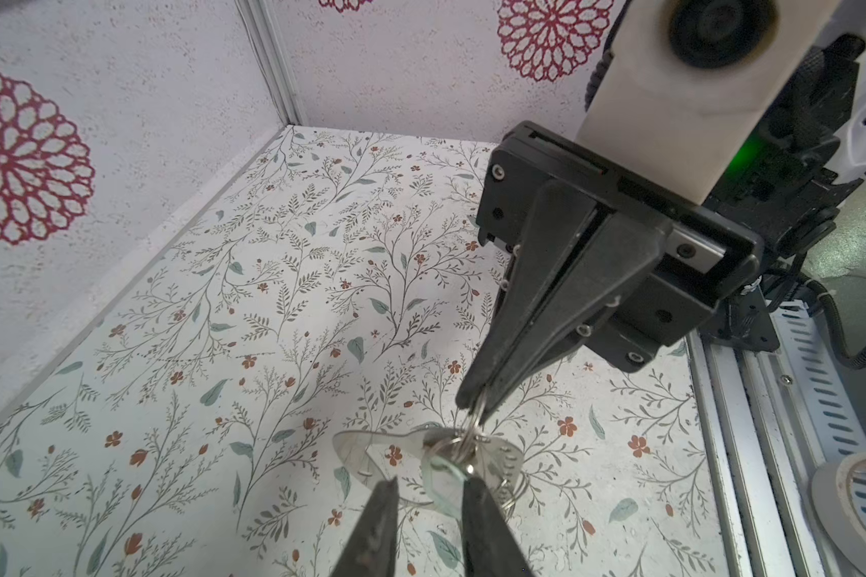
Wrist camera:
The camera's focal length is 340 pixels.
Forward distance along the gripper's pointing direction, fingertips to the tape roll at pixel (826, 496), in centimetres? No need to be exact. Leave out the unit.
11
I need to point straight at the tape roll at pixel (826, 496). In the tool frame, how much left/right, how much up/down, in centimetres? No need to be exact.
right by 32, down by 17
